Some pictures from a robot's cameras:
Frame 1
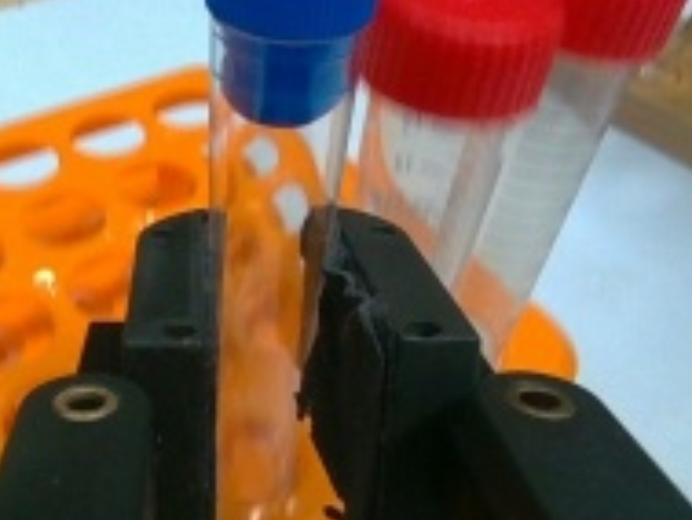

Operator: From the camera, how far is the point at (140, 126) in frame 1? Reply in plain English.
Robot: Along the camera's viewing axis, the point at (140, 126) in frame 1 is 0.186 m out.
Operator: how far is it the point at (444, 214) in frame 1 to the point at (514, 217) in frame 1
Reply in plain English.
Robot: Taking depth into account, the point at (444, 214) in frame 1 and the point at (514, 217) in frame 1 are 0.031 m apart.
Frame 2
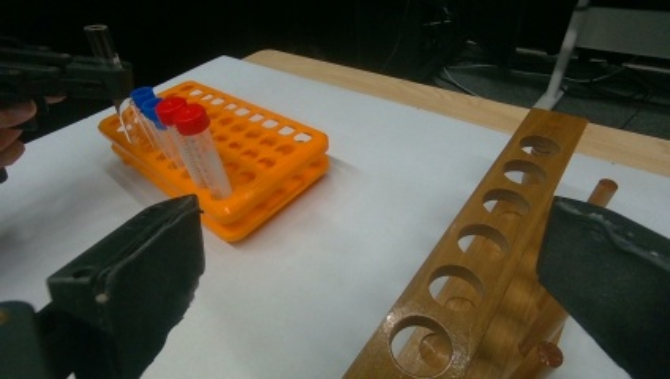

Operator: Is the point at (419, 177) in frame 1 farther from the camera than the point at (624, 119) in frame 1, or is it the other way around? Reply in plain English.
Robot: Out of the point at (419, 177) in frame 1 and the point at (624, 119) in frame 1, the one further from the camera is the point at (624, 119) in frame 1.
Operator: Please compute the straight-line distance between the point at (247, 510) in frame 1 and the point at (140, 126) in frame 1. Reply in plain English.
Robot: Between the point at (247, 510) in frame 1 and the point at (140, 126) in frame 1, the distance is 0.115 m.
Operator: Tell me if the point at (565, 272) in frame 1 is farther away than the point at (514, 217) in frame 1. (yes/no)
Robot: Yes
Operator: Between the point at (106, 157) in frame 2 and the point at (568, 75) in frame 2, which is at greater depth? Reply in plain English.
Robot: Between the point at (106, 157) in frame 2 and the point at (568, 75) in frame 2, the greater distance from the camera belongs to the point at (568, 75) in frame 2.
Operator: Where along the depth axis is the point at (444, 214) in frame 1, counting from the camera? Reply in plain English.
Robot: The estimated depth of the point at (444, 214) in frame 1 from the camera is 0.091 m.
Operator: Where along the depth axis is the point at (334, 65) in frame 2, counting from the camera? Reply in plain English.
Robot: The estimated depth of the point at (334, 65) in frame 2 from the camera is 0.590 m.
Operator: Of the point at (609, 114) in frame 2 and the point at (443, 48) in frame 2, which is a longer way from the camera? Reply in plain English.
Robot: Of the pair the point at (609, 114) in frame 2 and the point at (443, 48) in frame 2, the one farther out is the point at (443, 48) in frame 2.
